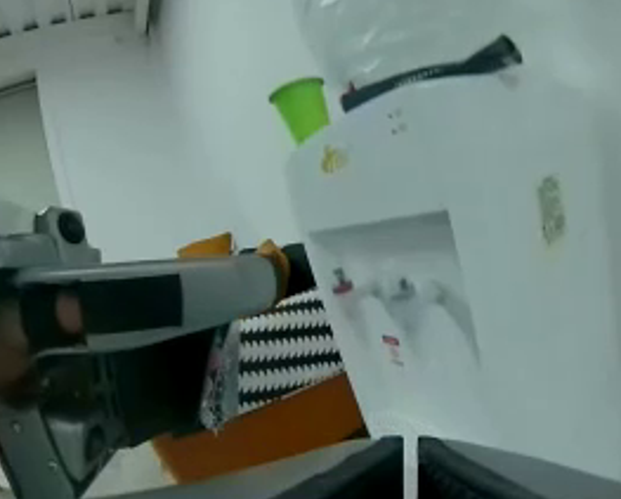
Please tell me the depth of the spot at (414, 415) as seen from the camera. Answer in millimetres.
449 mm.

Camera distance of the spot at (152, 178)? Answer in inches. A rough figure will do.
114 in.

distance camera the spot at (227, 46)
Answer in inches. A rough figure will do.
59 in.

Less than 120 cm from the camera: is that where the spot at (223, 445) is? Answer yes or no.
Yes.

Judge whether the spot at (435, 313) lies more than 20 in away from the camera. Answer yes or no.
No.

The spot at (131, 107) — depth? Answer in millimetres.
2850 mm.

